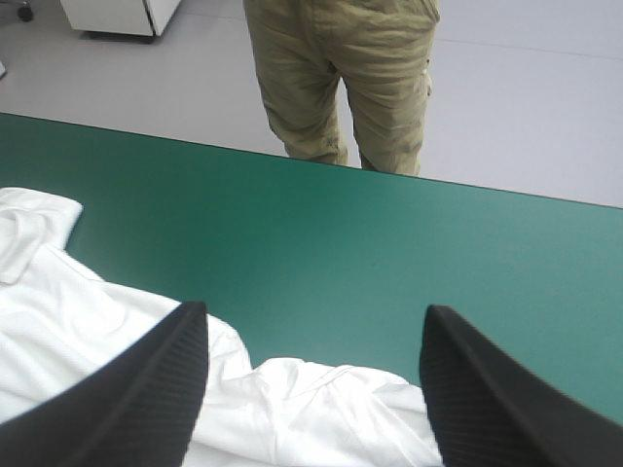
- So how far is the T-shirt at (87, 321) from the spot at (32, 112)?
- Around 1.79 meters.
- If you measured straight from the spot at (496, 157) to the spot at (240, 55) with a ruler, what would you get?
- Around 1.19 meters.
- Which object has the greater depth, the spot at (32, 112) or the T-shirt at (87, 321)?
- The spot at (32, 112).
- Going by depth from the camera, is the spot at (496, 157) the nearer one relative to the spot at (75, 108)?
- Yes.
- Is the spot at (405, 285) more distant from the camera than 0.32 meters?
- Yes.
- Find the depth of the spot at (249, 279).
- Around 0.51 meters.
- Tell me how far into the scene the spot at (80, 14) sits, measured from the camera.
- Around 2.20 meters.
